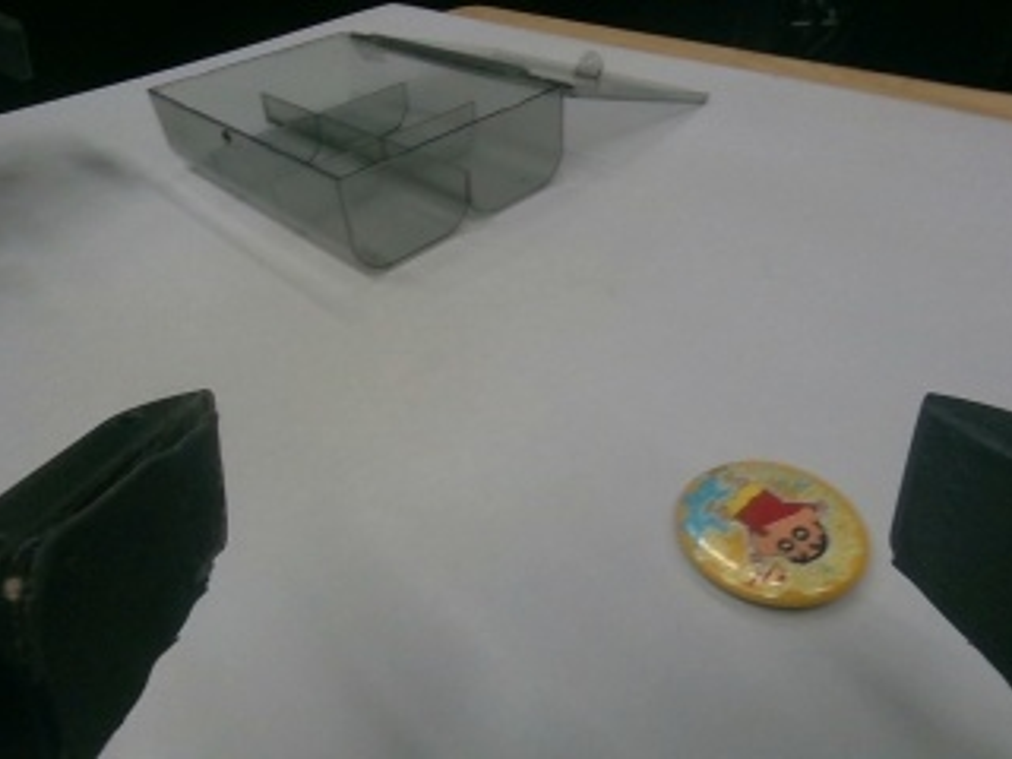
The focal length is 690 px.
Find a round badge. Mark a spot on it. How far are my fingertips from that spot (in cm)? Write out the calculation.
Where the fingertips would meet: pixel (540, 419), depth: about 11.2 cm
Round badge: pixel (773, 539), depth: about 16.7 cm
Forward = object depth - fingertip depth = 16.7 - 11.2 = 5.5 cm
Right of the fingertips: about 6.1 cm
Down from the fingertips: about 3.2 cm
Total distance = sqrt(forward^2 + right^2 + down^2) = sqrt(5.5^2 + 6.1^2 + 3.2^2) = 8.8 cm
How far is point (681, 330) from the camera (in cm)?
23.9
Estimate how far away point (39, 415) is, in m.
0.234
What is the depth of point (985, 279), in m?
0.246
